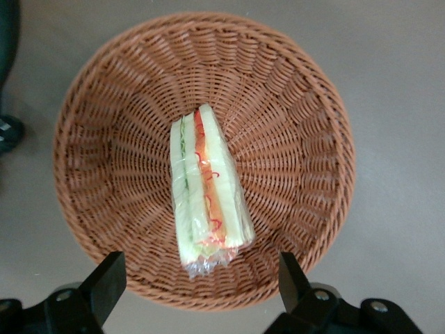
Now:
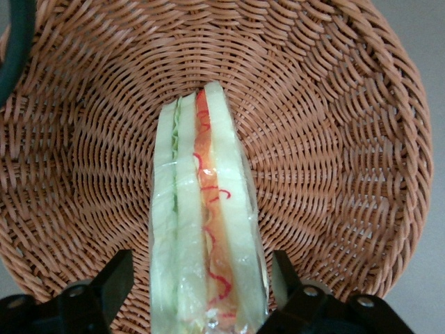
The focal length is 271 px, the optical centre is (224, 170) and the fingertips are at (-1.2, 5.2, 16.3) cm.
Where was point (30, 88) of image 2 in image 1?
[85, 120]
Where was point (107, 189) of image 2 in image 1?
[138, 185]
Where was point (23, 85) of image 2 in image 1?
[81, 119]
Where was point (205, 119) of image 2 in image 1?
[201, 129]
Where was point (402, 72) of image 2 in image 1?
[325, 87]
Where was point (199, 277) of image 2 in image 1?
[203, 217]
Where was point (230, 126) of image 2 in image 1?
[217, 133]
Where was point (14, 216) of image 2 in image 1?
[79, 207]
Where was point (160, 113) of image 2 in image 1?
[171, 128]
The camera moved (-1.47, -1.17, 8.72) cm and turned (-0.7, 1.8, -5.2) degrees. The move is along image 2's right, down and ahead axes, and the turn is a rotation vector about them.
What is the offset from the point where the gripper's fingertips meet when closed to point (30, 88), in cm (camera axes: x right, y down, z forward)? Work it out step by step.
Same point in image 1: (85, 120)
Lens distortion: small
Without the rotation = (85, 120) rotated by (0.7, -1.8, 5.2) degrees = (79, 103)
Disparity in x = 79 - 30 = 49 px
Pixels from centre = 79 - 224 = -145 px
Depth = (focal length * move right - pixels from centre * move ahead) / disparity = (271 * (-1.47) - (-145) * 8.72) / 49 = (-398.37 - (-1264.4)) / 49 = 866.03 / 49 = 17.7 cm
Right of the camera = (x - centre x) * depth / focal length = (30 - 224) * 17.7 / 271 = -12.7 cm
Down from the camera = (y - centre y) * depth / focal length = (88 - 170) * 17.7 / 271 = -5.4 cm
Offset = (right, down, depth) - fingertips = (-12.7, -5.4, 17.7) - (-1.2, 5.2, 16.3) = (-11.5, -10.6, 1.4) cm
Between the fingers? no
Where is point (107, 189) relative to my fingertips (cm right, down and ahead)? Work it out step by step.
Same point in image 1: (138, 185)
Lens distortion: small
Without the rotation = (138, 185) rotated by (0.7, -1.8, 5.2) degrees = (128, 174)
Disparity in x = 128 - 107 = 21 px
Pixels from centre = 128 - 224 = -96 px
Depth = (focal length * move right - pixels from centre * move ahead) / disparity = (271 * (-1.47) - (-96) * 8.72) / 21 = (-398.37 - (-837.12)) / 21 = 438.75 / 21 = 20.9 cm
Right of the camera = (x - centre x) * depth / focal length = (107 - 224) * 20.9 / 271 = -9.0 cm
Down from the camera = (y - centre y) * depth / focal length = (189 - 170) * 20.9 / 271 = 1.5 cm
Offset = (right, down, depth) - fingertips = (-9.0, 1.5, 20.9) - (-1.2, 5.2, 16.3) = (-7.8, -3.7, 4.6) cm
Between the fingers? no
